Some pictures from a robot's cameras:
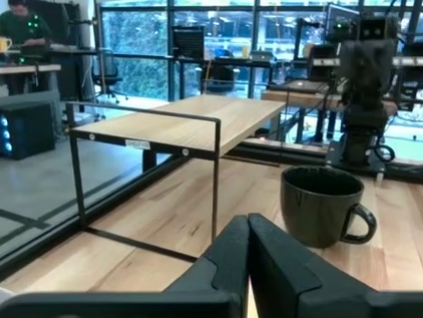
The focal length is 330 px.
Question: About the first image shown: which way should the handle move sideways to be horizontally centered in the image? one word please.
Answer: left

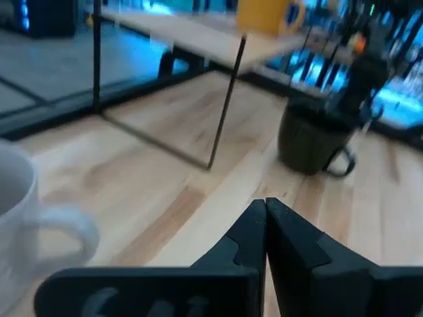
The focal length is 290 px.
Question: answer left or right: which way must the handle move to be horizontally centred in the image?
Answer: left

